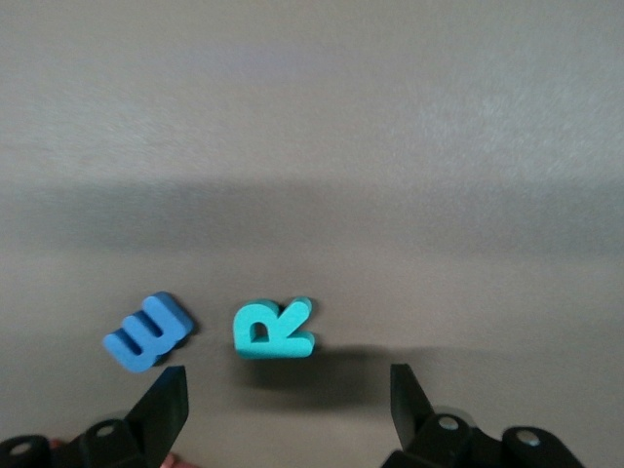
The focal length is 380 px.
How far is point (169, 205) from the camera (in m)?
0.17
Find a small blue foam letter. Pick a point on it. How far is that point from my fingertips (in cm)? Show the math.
Where the fingertips would meet: at (289, 372), depth: about 16.4 cm
Small blue foam letter: at (283, 341), depth: about 16.5 cm
Ahead = object depth - fingertip depth = 16.5 - 16.4 = 0.1 cm
Right of the fingertips: about -0.3 cm
Down from the fingertips: about -1.3 cm
Straight-line distance = sqrt(ahead^2 + right^2 + down^2) = sqrt(0.1^2 + (-0.3)^2 + (-1.3)^2) = 1.3 cm
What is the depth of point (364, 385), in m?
0.17
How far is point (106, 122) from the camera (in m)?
0.16
